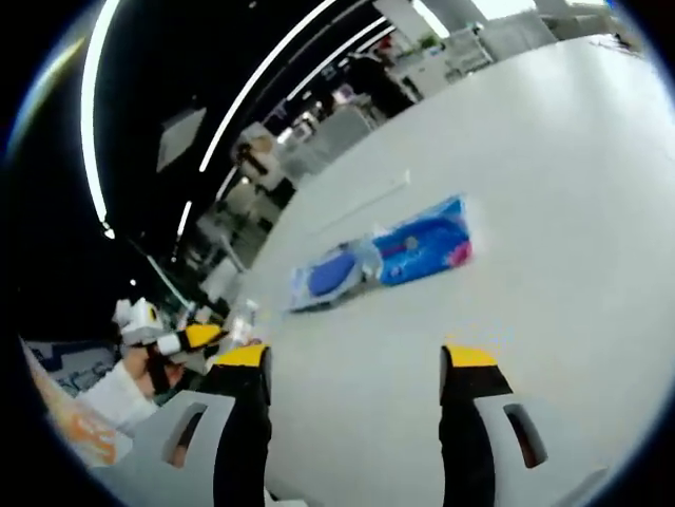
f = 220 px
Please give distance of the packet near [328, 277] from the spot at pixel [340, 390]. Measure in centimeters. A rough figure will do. 20 centimeters
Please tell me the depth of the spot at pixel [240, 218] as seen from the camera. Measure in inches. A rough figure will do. 181 inches
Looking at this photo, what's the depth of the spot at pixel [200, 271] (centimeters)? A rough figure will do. 440 centimeters
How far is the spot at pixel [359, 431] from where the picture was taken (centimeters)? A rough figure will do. 17 centimeters
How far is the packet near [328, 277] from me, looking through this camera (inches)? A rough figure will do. 15 inches
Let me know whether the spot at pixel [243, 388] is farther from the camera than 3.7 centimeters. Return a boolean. true
